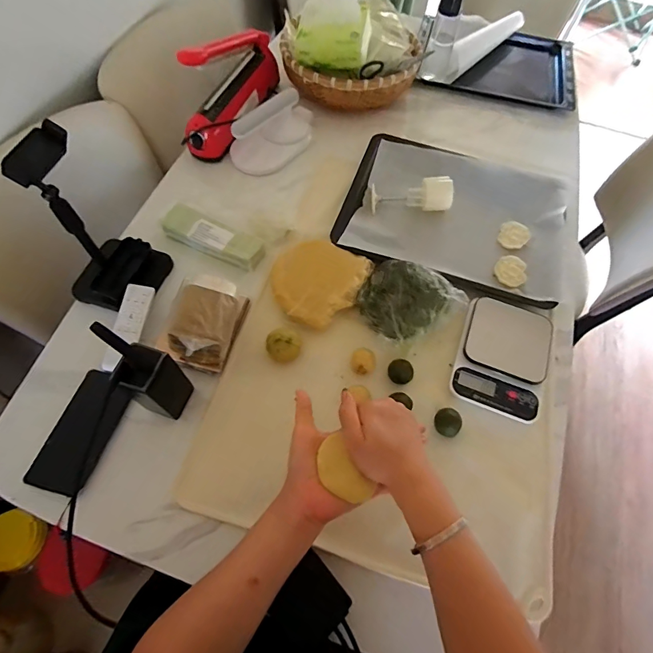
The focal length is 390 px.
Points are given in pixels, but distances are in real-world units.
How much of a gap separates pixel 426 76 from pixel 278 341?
779 millimetres

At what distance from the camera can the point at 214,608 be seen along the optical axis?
36.6 centimetres

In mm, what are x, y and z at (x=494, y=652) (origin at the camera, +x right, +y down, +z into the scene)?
(139, 270, 326)

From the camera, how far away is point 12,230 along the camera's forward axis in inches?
26.18

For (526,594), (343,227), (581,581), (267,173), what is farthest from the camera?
(581,581)

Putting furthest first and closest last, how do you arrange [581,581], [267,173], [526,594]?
[581,581]
[267,173]
[526,594]

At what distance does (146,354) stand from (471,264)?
53.6cm

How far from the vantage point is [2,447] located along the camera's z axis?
51.3 centimetres

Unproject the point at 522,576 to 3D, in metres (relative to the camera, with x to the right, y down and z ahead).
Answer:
(0.240, 0.307, 0.483)

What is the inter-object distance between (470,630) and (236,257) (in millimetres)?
571

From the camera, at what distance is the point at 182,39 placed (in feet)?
2.58

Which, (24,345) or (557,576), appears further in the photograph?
(557,576)

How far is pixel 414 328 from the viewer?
1.984ft

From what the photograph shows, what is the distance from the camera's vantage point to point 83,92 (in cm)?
81.5

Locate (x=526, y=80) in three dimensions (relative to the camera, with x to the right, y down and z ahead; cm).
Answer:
(48.3, -59.4, 95.0)

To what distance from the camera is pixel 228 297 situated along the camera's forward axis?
0.55m

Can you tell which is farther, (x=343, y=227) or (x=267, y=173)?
(x=267, y=173)

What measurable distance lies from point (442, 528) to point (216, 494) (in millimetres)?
297

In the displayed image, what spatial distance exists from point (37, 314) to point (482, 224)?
2.750 feet

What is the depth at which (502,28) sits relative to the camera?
975 millimetres

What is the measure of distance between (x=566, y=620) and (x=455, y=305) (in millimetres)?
1087

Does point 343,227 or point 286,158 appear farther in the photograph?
point 286,158

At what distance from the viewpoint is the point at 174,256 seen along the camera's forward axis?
67.7cm
